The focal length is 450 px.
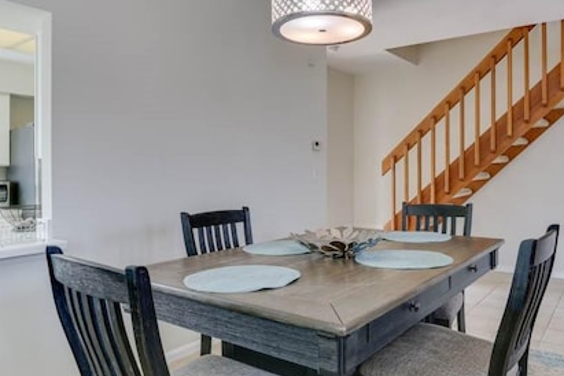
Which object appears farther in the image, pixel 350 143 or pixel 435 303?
pixel 350 143

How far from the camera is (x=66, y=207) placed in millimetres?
2354

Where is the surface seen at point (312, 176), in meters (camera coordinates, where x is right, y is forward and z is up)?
(0.27, 3.90, 0.11)

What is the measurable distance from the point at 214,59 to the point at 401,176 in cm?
355

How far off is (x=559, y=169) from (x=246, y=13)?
3.55 metres

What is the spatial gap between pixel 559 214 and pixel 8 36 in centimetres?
539

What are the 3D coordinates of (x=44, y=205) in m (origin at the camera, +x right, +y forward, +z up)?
(-1.15, 2.34, -0.08)

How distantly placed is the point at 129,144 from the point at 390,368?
183 centimetres

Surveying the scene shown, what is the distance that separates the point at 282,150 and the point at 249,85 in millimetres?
590

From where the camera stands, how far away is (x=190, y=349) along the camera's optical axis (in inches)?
118

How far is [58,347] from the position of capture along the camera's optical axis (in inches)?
93.9

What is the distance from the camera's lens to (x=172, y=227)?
9.32 feet

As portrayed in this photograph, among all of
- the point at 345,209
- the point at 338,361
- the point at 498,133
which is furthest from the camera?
the point at 345,209

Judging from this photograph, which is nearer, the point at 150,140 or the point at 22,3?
the point at 22,3

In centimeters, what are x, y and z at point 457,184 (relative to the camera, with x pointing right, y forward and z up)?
(182, 446, 4)

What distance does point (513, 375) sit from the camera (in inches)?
59.3

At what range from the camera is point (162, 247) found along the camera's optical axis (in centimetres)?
280

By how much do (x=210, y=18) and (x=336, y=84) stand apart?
3.31m

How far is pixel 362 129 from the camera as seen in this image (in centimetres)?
634

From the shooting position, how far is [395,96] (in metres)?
5.95

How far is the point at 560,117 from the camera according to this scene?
4.30 meters

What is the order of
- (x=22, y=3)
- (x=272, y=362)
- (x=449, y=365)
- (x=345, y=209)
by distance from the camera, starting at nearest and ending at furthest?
(x=449, y=365), (x=272, y=362), (x=22, y=3), (x=345, y=209)

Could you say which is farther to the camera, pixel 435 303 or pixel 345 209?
pixel 345 209
